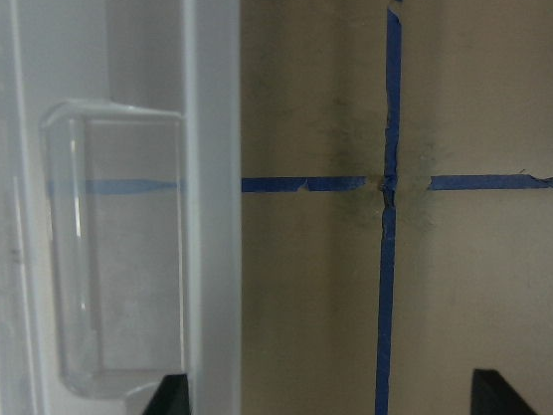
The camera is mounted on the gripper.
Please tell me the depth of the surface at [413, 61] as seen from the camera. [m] About 0.309 metres.
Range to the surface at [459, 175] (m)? 0.322 metres, roughly.
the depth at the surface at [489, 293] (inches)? Looks like 13.2 inches.
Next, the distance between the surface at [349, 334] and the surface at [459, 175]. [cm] Close to 13.9 centimetres.
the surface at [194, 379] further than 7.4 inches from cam yes
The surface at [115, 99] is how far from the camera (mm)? Estimated at 302 millimetres.
